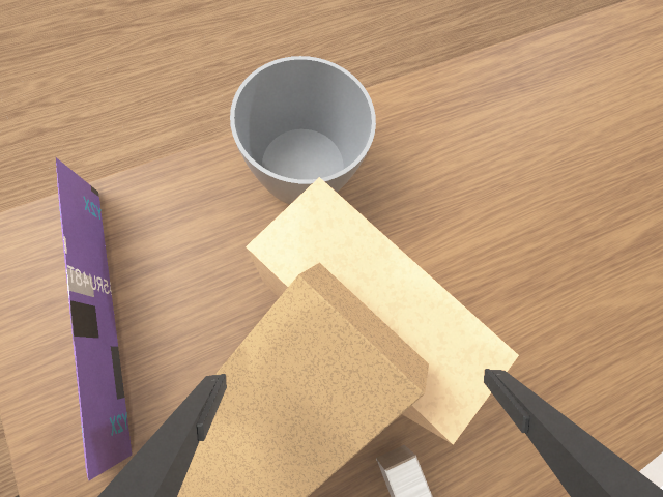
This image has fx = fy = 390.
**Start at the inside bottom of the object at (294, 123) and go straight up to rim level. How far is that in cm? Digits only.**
5.3

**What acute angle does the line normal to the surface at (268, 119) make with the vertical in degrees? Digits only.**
78

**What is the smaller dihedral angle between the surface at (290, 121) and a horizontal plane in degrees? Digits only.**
76

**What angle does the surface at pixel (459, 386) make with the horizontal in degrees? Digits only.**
0

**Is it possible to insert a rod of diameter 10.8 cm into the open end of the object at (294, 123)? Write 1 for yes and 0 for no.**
0

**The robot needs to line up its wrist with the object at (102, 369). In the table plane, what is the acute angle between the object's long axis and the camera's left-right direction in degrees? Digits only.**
75

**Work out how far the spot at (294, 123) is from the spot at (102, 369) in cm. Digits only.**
18.0

